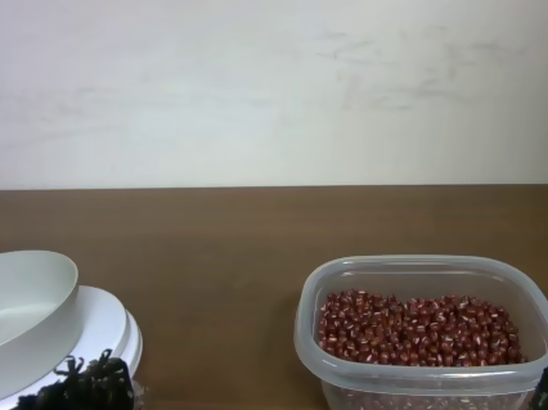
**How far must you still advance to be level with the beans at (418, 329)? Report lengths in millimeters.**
roughly 158 millimeters

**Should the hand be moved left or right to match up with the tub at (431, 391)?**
right

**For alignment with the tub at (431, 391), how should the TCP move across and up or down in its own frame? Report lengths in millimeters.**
right 50 millimeters / down 99 millimeters

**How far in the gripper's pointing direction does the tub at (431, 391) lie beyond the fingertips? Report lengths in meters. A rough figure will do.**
roughly 0.10 meters

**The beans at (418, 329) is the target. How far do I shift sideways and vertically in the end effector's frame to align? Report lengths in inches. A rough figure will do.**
right 2 inches / down 4 inches

